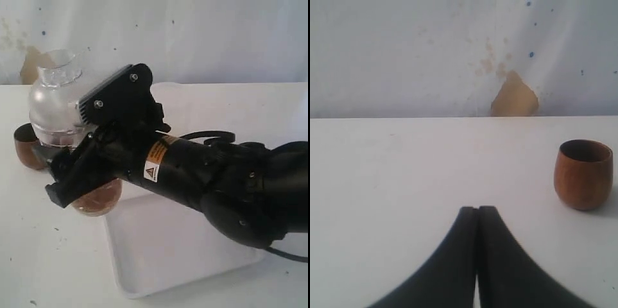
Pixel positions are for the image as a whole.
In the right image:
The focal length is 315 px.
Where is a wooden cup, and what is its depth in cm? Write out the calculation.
Pixel: (583, 174)
Endpoints: (583, 140), (583, 210)
Apparent size = 210 - 140 = 70 px
True size ≈ 9.3 cm
Distance from the camera = focal length × true size / apparent size = 315 × 9.3 / 70 = 41.9 cm
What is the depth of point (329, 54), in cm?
67.6
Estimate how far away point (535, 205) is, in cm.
43.0
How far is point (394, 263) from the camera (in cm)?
36.0
